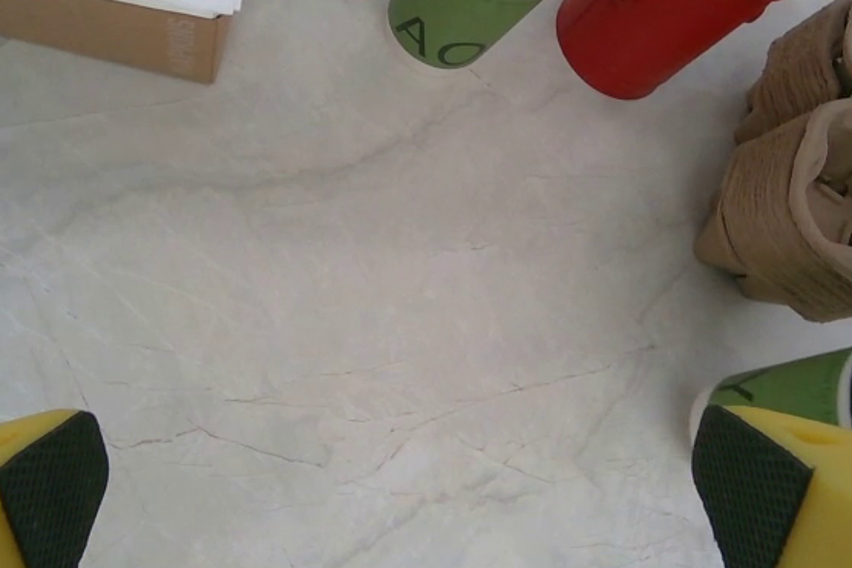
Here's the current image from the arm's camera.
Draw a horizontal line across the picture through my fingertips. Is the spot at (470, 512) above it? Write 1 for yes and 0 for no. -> 0
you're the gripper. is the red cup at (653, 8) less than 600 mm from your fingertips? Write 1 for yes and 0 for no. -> 1
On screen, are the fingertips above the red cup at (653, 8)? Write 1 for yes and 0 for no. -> 0
